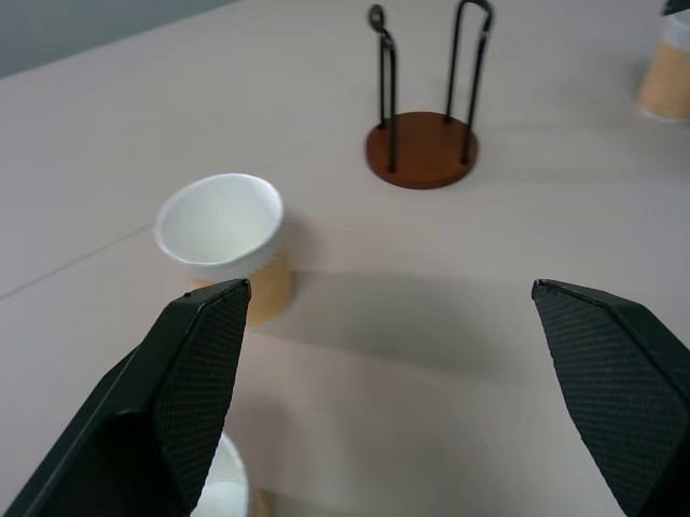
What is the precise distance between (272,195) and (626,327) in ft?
0.708

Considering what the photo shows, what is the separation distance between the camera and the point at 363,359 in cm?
28.3

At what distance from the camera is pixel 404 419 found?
0.839ft

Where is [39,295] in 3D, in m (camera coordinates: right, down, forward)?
(-0.250, 0.029, 0.342)

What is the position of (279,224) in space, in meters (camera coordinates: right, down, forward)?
(-0.038, -0.021, 0.249)

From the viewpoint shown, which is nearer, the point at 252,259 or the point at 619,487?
the point at 619,487

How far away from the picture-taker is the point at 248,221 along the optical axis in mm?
278

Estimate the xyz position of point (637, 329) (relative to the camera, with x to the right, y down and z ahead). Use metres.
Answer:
(0.049, 0.012, 0.071)

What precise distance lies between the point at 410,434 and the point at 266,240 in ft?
0.464

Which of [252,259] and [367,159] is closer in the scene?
[252,259]

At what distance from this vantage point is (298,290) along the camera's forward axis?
12.65 inches

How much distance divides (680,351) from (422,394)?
0.209 m

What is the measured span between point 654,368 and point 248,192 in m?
0.241

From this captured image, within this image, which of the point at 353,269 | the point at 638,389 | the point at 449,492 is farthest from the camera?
the point at 353,269

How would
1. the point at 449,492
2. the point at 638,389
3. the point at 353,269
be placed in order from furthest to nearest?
the point at 353,269
the point at 449,492
the point at 638,389

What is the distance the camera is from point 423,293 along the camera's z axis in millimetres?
308

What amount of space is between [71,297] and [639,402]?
37.9 centimetres

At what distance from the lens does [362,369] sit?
0.278m

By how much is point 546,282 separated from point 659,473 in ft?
0.153

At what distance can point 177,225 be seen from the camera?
267mm

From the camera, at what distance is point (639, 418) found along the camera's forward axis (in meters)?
0.067

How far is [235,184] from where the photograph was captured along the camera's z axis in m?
0.271

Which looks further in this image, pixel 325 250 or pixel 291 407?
pixel 325 250
